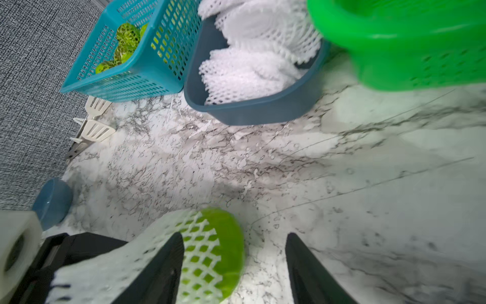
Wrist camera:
lateral gap from the gripper to the green basket @ [416, 43] ... Right: 9 cm
forward gap from the fingertips along the tool axis to the green basket @ [416, 43] ... 4 cm
Own-frame vertical fingertip shift toward the green basket @ [416, 43] ... Up
